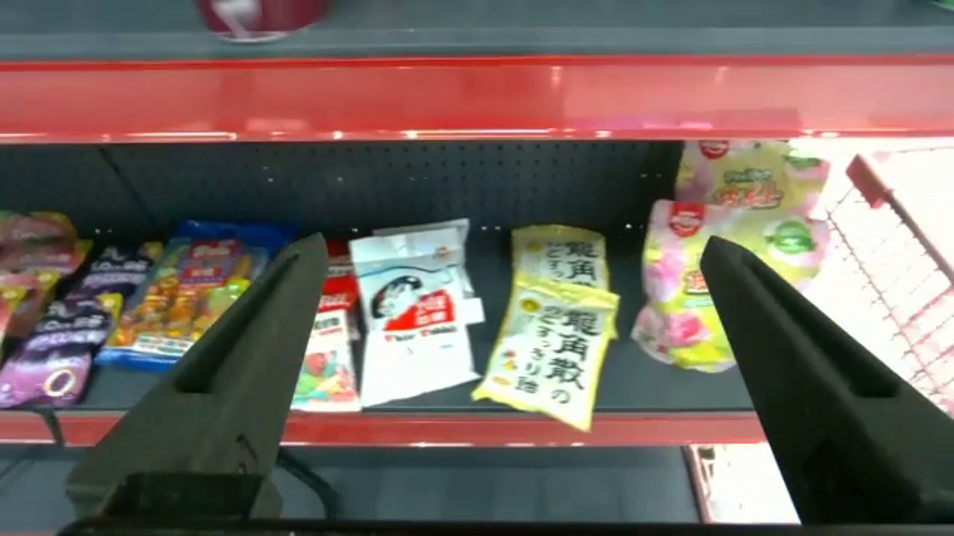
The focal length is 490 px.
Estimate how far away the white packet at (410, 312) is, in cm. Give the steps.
Physical size: about 20.8 cm
Opposite edges: (402, 236), (419, 393)
Apparent size = sqrt((419 - 402)^2 + (393 - 236)^2) = 158 px
Depth = focal length * physical size / apparent size = 490 * 20.8 / 158 = 64.5 cm
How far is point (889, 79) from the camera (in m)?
0.246
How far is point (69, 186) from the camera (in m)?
0.703
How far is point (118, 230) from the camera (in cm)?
75.6
